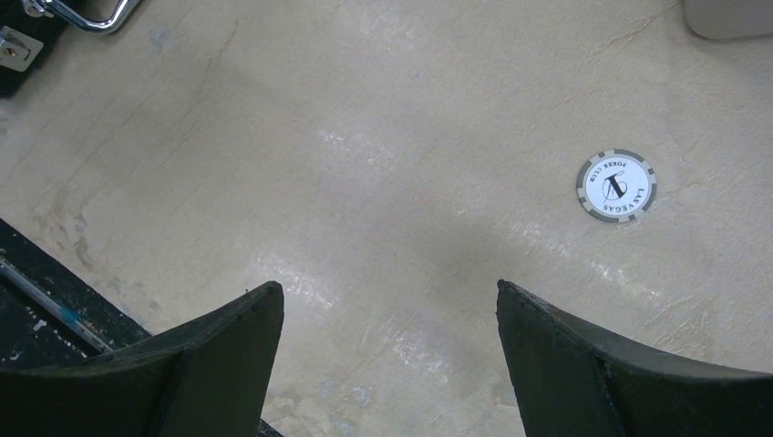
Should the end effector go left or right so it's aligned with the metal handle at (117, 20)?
left
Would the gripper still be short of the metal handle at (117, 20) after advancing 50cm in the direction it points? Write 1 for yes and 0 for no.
0
